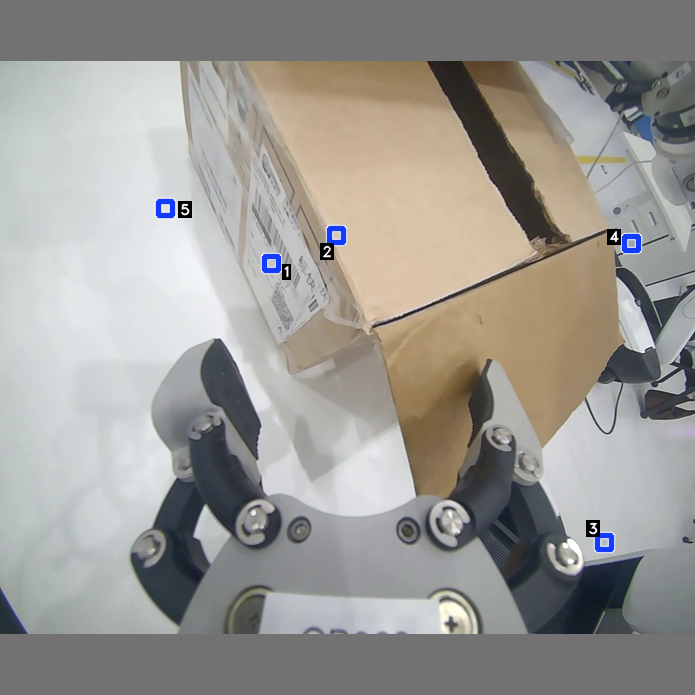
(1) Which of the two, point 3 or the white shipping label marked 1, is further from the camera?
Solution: point 3
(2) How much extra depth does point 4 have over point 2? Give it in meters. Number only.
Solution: 1.94
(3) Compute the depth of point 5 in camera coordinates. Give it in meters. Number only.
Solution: 0.22
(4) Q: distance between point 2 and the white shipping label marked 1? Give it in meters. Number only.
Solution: 0.08
